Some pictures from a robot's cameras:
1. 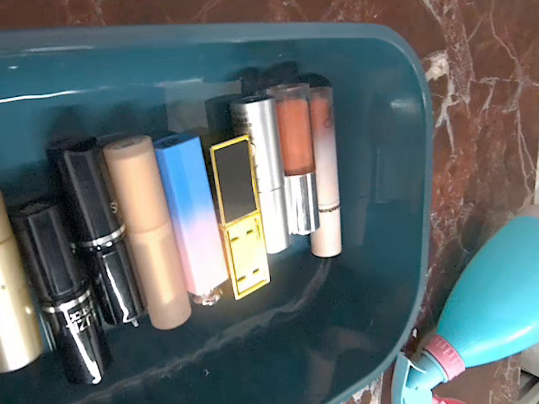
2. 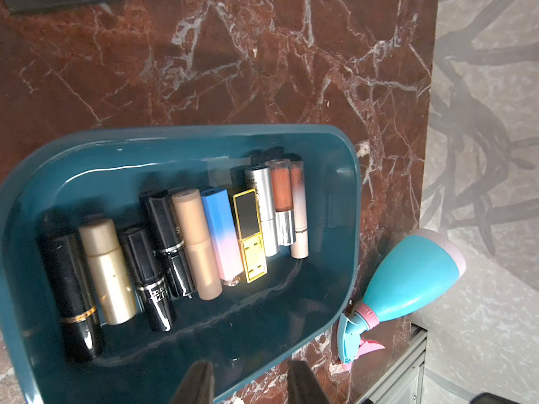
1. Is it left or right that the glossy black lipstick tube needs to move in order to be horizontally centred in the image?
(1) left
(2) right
2
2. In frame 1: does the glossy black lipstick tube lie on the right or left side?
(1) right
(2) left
2
